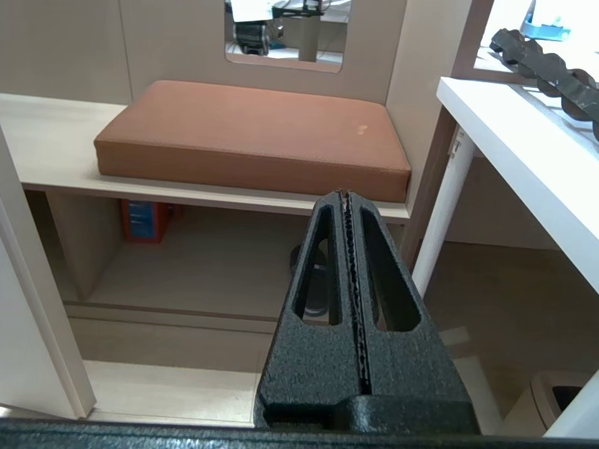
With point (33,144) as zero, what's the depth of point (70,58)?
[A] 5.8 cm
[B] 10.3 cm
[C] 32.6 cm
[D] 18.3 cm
[D]
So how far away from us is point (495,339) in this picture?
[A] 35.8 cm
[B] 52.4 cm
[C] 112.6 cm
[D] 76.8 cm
[C]
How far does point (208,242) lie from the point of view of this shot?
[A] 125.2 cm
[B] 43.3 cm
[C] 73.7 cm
[A]
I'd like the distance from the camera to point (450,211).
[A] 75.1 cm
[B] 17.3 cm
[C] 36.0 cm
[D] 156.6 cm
[A]
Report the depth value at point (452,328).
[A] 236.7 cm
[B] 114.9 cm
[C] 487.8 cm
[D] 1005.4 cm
[B]
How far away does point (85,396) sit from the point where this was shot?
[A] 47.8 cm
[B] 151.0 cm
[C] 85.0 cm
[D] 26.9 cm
[C]
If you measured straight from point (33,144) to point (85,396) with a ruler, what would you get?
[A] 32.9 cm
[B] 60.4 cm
[B]
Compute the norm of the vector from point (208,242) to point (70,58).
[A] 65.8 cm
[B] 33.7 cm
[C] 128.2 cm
[A]
